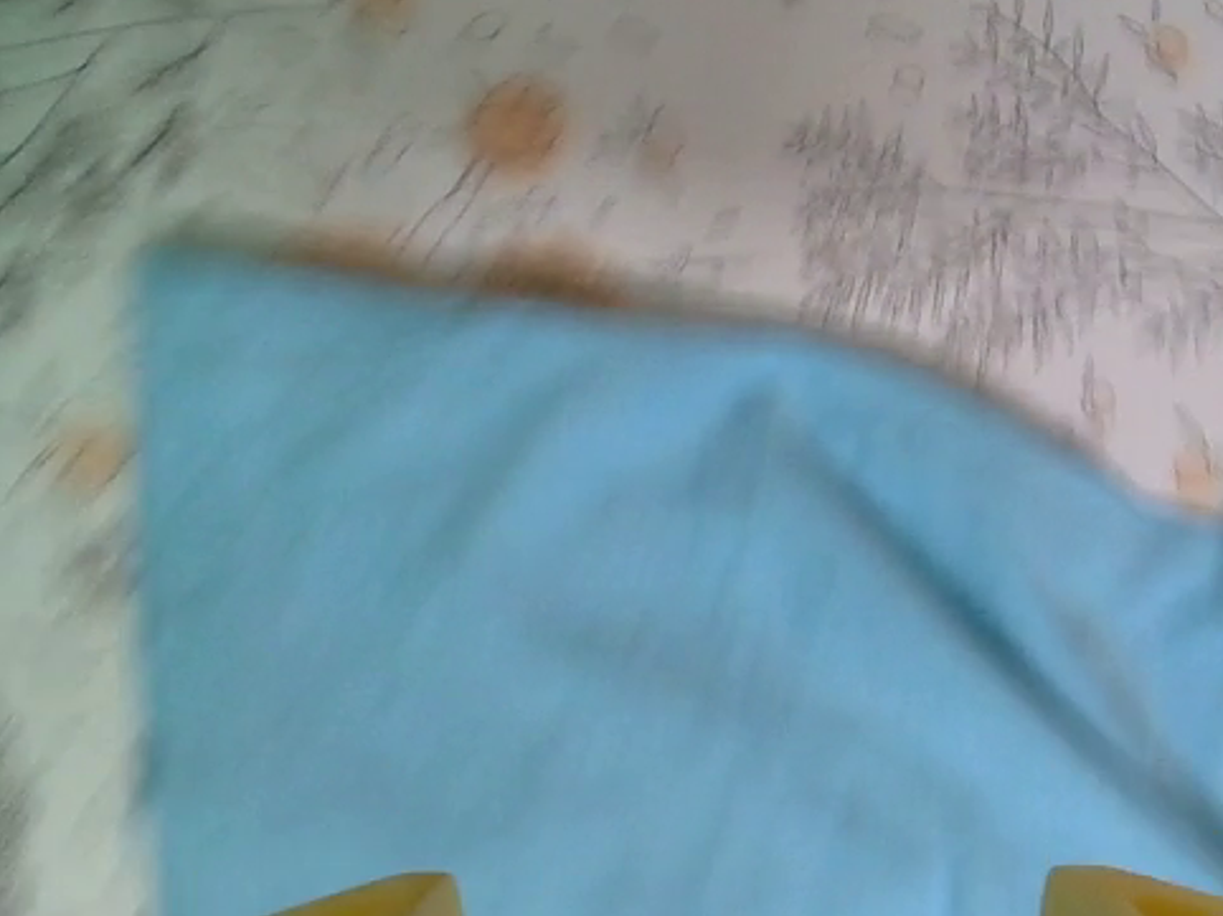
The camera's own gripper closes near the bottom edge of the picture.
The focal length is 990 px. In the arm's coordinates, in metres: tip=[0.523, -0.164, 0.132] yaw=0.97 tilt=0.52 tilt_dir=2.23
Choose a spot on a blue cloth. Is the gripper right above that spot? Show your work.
Blue cloth: at (721, 640)
Spot straight below the gripper: (657, 742)
Offset right in the picture ≈ 0.014 m
Offset up in the picture ≈ 0.020 m
Picture right, in the arm's axes = (cos(yaw), sin(yaw)) = (cos(0.97), sin(0.97)) = (0.565, 0.825)
Picture up, in the arm's axes = (-sin(yaw), cos(yaw)) = (-0.825, 0.565)
Move = offset right · picture right + offset up · picture up = 0.014 · (0.565, 0.825) + 0.020 · (-0.825, 0.565) = (-0.009, 0.023) m
New position = tip + move = (0.523, -0.164) + (-0.009, 0.023) = (0.514, -0.141) m
Length of the move = √((-0.009)² + 0.023²) = 0.025 m
Lined up (within 0.02 m)? 0.025 ≥ 0.02, so no
